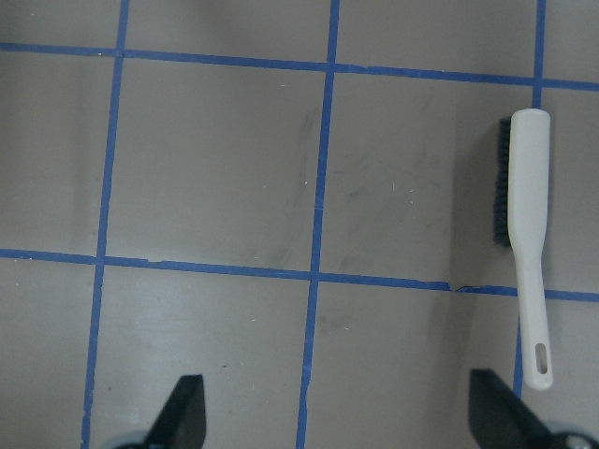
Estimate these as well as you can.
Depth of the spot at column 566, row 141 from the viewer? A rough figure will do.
0.49m
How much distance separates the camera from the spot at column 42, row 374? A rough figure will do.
0.49m
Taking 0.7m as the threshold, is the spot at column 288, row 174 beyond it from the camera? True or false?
false
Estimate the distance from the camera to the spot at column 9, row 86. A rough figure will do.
0.50m
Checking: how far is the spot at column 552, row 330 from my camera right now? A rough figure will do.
0.49m
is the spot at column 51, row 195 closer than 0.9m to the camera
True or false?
true
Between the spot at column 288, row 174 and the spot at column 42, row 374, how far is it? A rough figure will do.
0.36m
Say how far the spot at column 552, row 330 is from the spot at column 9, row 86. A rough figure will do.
0.68m
